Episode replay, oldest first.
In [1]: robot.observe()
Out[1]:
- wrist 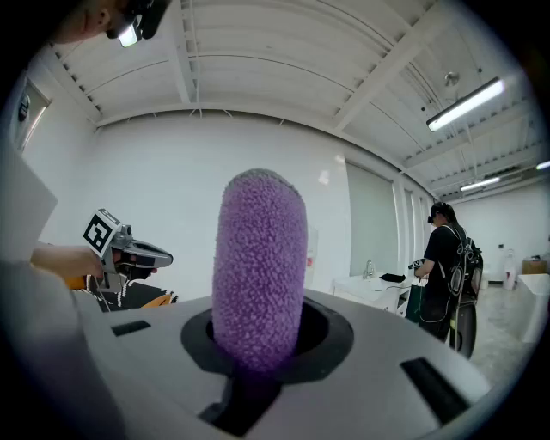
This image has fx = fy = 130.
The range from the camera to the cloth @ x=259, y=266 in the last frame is 0.2 ft.
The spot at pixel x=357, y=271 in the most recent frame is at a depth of 5.1 ft.
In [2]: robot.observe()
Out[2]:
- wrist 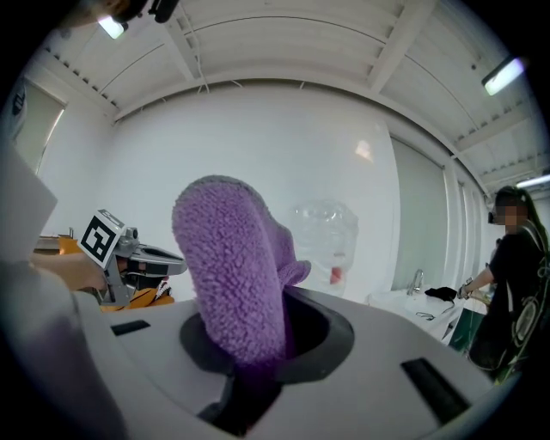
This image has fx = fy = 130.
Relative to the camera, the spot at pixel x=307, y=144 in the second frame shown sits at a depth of 3.1 ft.
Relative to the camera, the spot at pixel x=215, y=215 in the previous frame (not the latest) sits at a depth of 3.8 ft.
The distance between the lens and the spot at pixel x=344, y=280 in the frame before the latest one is 4.2 ft.
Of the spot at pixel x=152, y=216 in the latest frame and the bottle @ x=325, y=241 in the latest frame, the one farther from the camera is the spot at pixel x=152, y=216 in the latest frame.
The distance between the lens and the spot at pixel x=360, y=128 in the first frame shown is 4.8 ft.
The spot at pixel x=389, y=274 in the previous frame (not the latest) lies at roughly 4.5 ft from the camera.
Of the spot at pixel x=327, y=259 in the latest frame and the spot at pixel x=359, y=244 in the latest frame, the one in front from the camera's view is the spot at pixel x=327, y=259 in the latest frame.
